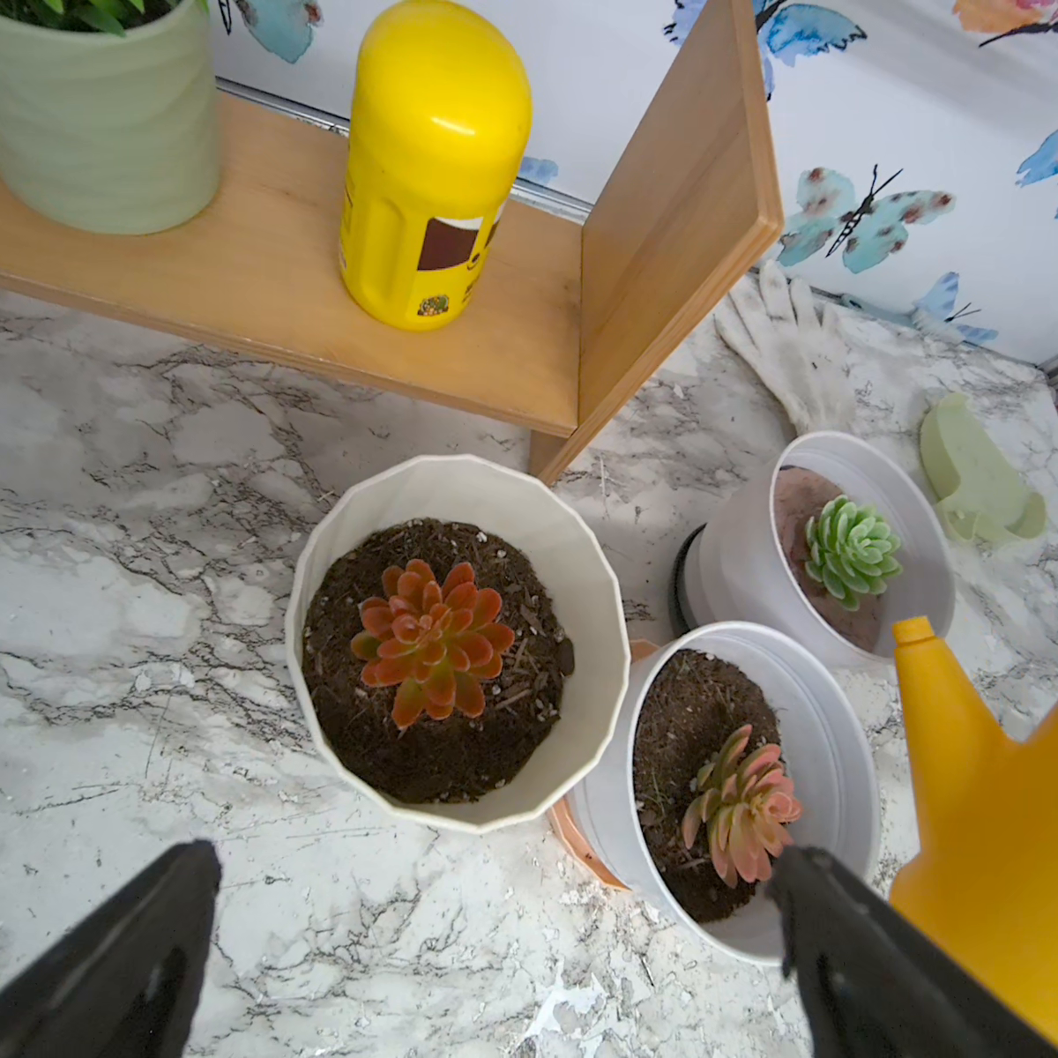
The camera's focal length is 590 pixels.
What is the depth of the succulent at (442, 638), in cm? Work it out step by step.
Real span ≈ 5.7 cm
Endpoints: (366, 664), (495, 621)
Apparent span = √((495 − 366)² + (664 − 621)²) = 136 px
Depth = focal length × real span / apparent span = 590 × 5.7 / 136 = 24.7 cm
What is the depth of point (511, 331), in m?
0.35
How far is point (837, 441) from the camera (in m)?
0.35
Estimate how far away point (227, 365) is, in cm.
36.6
